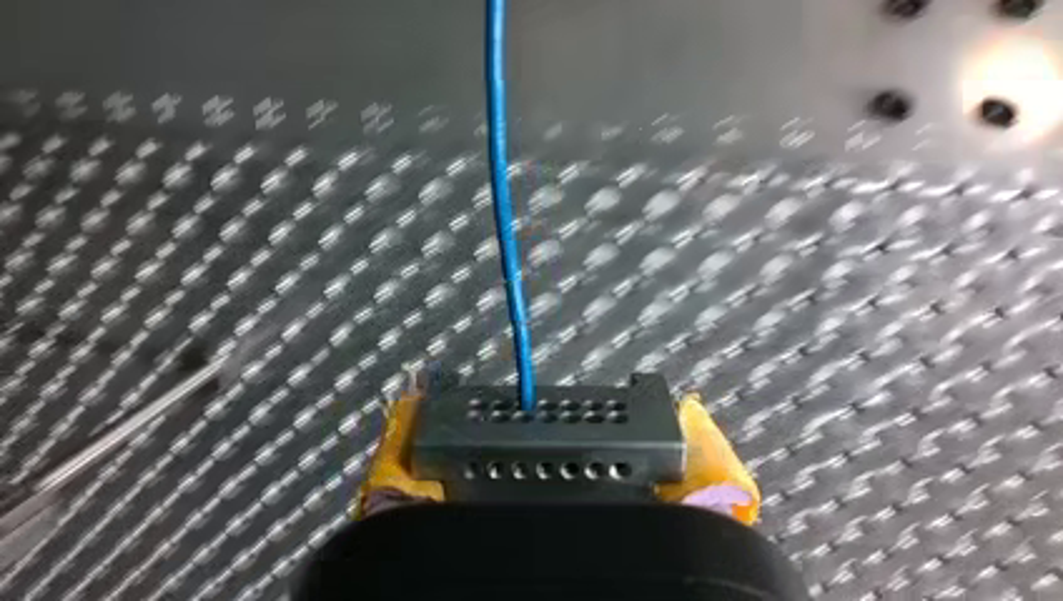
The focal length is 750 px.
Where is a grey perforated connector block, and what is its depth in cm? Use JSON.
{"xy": [592, 446], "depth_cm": 11.1}
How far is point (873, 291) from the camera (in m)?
0.254
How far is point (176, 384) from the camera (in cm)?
32.2
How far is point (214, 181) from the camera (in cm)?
28.3
